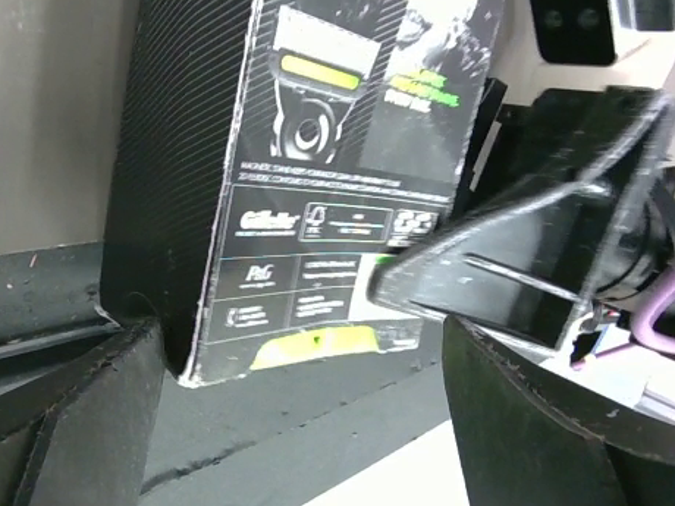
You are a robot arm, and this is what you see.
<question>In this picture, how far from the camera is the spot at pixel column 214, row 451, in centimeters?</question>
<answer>about 23.0 centimeters</answer>
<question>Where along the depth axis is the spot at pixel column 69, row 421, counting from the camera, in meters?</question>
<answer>about 0.087 meters</answer>
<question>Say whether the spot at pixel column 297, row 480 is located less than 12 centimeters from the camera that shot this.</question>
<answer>no</answer>
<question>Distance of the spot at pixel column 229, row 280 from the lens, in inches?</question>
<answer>about 5.6 inches</answer>
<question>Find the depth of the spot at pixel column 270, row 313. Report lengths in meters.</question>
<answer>about 0.155 meters</answer>
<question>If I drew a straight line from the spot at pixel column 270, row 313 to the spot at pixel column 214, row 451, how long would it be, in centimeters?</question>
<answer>about 10.5 centimeters</answer>
